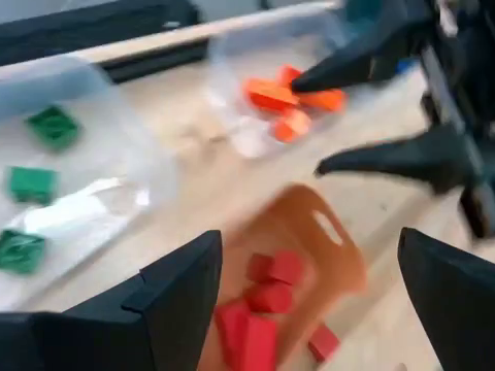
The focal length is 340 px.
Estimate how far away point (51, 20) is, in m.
0.595
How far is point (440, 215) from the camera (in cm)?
59.9
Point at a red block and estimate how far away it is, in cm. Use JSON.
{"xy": [324, 341], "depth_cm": 39.9}
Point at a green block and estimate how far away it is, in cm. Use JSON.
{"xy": [18, 254], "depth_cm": 27.4}
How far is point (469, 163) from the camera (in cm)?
17.0
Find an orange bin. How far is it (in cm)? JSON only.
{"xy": [297, 225], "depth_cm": 41.5}
